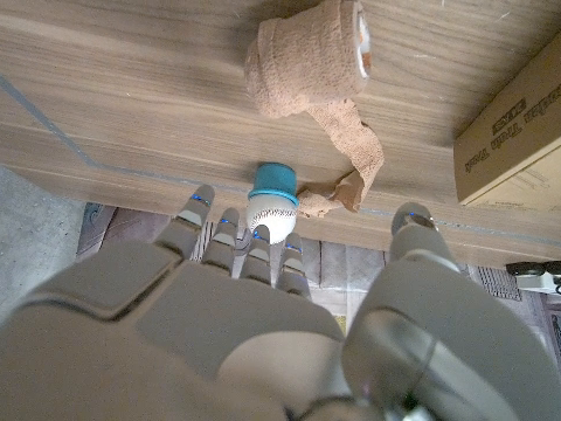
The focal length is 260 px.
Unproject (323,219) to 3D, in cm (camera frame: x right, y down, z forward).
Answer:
(9.2, 1.8, 56.2)

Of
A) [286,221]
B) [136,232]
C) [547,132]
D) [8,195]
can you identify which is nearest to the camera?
[547,132]

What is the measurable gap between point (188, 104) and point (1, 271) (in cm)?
60.5

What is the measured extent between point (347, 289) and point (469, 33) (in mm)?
617

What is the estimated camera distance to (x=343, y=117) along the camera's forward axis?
0.826 ft

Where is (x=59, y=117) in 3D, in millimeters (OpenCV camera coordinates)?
(-281, -109, 326)

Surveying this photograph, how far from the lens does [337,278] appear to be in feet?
2.357

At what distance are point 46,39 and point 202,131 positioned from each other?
0.151 m

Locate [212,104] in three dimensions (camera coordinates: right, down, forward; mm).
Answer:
(-71, -101, 272)

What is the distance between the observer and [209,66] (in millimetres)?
228

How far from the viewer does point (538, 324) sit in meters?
0.772

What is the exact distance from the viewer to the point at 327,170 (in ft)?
1.212

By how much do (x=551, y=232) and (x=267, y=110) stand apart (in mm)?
586

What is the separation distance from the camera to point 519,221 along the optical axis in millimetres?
453

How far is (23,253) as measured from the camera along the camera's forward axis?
58.3 centimetres

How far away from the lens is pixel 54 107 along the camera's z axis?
12.05 inches

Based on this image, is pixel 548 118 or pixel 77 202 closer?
pixel 548 118

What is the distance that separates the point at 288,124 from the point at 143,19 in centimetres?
15.1

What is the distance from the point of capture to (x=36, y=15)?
20.2cm

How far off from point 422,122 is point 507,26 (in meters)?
0.092

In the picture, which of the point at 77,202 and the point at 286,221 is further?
the point at 77,202

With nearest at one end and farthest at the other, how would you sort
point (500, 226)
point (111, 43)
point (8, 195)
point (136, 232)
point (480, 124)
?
point (111, 43) < point (480, 124) < point (500, 226) < point (8, 195) < point (136, 232)
